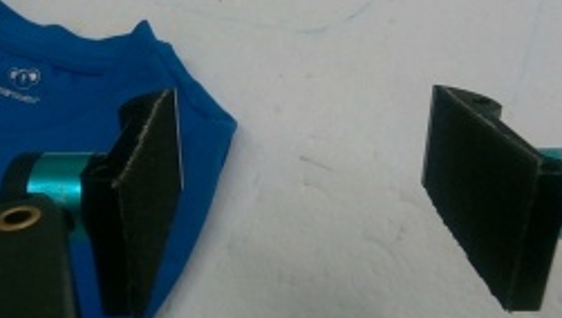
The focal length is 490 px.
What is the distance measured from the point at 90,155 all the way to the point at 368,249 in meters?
0.10

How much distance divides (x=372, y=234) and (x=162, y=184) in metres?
0.09

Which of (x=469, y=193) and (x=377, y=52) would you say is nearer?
(x=469, y=193)

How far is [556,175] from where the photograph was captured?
7.5 centimetres

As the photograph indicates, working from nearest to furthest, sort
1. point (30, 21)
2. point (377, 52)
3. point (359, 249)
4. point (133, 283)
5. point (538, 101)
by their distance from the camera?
1. point (133, 283)
2. point (359, 249)
3. point (538, 101)
4. point (377, 52)
5. point (30, 21)

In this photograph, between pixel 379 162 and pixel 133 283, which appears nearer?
pixel 133 283

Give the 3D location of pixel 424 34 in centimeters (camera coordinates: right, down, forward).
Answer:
(6.3, -5.5, 21.6)

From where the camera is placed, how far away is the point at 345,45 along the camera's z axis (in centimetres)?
21.8

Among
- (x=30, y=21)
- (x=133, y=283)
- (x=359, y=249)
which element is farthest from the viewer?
(x=30, y=21)

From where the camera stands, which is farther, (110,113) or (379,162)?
(110,113)

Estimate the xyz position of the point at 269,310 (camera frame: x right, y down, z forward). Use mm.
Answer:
(-4, 47, 156)

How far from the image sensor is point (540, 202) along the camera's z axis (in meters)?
0.08

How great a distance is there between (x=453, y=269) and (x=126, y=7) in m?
0.21

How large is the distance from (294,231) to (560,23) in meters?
0.15

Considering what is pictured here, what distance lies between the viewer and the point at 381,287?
0.16 meters

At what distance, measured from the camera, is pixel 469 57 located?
205 mm

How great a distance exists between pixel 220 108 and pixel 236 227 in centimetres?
5.4

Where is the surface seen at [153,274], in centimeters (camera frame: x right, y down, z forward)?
(-2.3, 2.0, 8.6)

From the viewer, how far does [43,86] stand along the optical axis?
0.22 metres

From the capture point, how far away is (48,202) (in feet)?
0.24

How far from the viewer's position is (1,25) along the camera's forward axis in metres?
0.26

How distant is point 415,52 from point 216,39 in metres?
0.09

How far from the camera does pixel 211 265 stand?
167 millimetres
